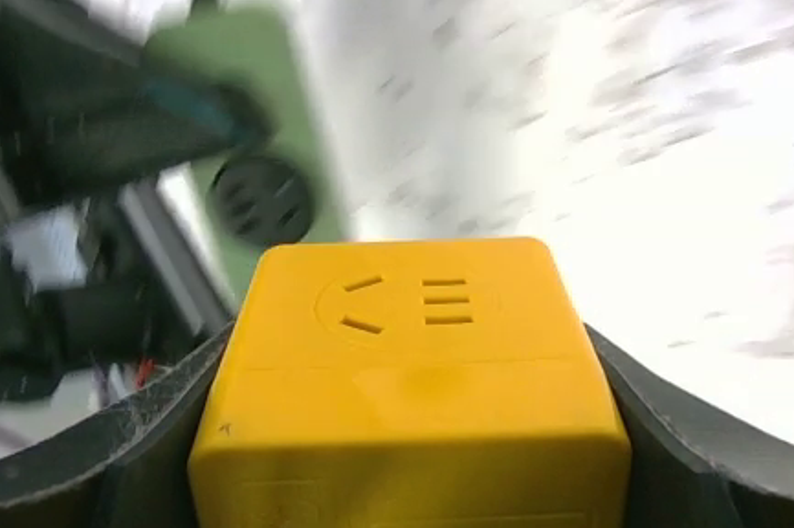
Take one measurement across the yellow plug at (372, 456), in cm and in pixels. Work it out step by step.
Physical size: about 5.5 cm
Endpoints: (193, 456), (629, 456)
Size in pixels = 629 - 193 = 436 px
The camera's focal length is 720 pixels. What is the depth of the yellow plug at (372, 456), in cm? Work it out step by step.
Distance = focal length * physical size / size in pixels = 720 * 5.5 / 436 = 9.1 cm
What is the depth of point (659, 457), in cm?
8.3
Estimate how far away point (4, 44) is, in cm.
21.2
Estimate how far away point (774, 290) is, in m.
0.225
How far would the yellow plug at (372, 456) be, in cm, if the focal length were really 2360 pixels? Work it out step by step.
Distance = focal length * physical size / size in pixels = 2360 * 5.5 / 436 = 29.8 cm
